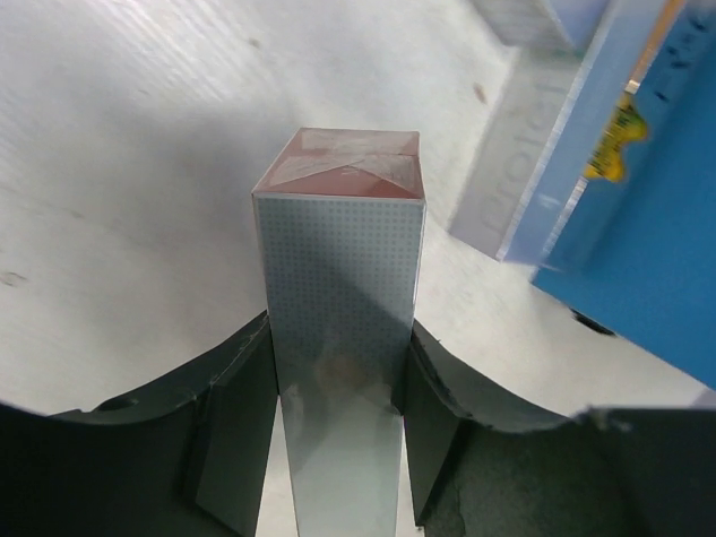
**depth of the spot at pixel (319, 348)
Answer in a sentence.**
The spot at pixel (319, 348) has a depth from the camera of 123 mm.

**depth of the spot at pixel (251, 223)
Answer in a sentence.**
The spot at pixel (251, 223) has a depth from the camera of 205 mm.

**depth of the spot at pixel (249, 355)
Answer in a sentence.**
The spot at pixel (249, 355) has a depth from the camera of 104 mm.

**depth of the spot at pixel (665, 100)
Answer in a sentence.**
The spot at pixel (665, 100) has a depth from the camera of 253 mm.

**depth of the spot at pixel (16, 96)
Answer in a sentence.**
The spot at pixel (16, 96) has a depth from the camera of 146 mm.

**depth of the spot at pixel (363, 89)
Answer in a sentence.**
The spot at pixel (363, 89) has a depth from the camera of 205 mm.

